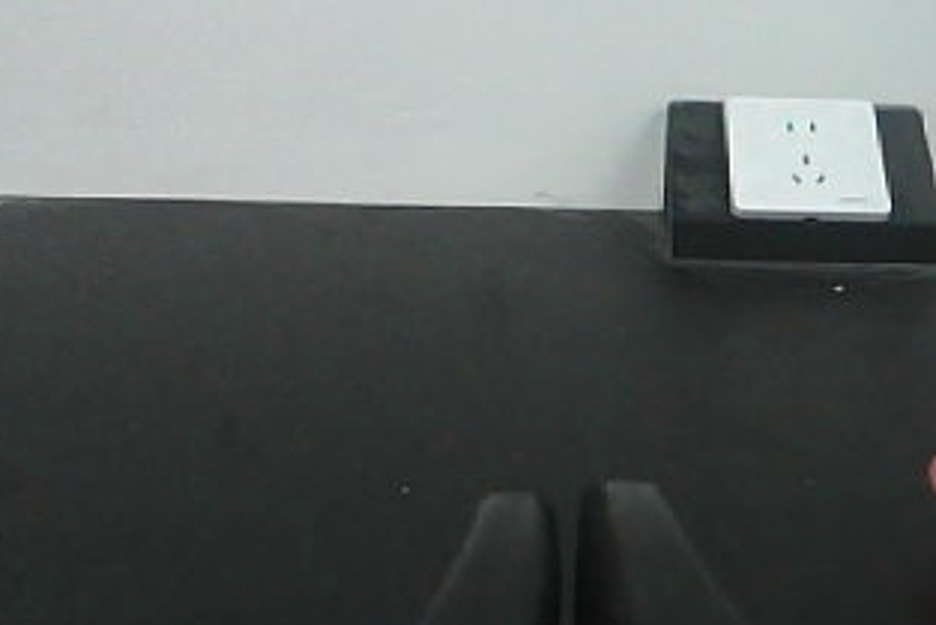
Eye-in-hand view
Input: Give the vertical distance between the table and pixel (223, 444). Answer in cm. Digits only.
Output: 0
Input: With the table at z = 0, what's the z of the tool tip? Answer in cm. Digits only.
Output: 20
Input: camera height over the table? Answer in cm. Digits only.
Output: 27
